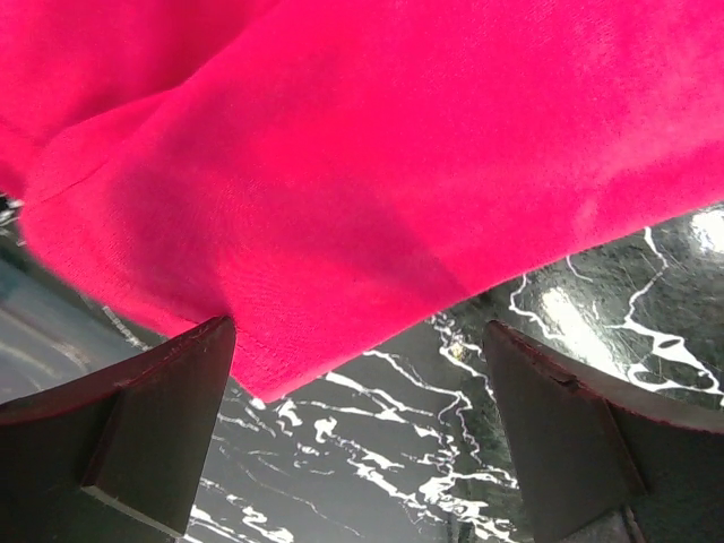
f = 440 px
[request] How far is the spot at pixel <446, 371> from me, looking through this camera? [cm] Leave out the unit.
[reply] 18.1
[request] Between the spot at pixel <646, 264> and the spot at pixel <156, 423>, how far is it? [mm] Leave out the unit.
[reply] 146
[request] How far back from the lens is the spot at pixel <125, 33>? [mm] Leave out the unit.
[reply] 107
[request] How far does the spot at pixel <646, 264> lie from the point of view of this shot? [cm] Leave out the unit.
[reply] 13.8
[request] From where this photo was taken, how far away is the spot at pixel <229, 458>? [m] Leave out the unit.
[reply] 0.248
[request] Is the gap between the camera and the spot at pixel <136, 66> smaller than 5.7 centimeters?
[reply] nope
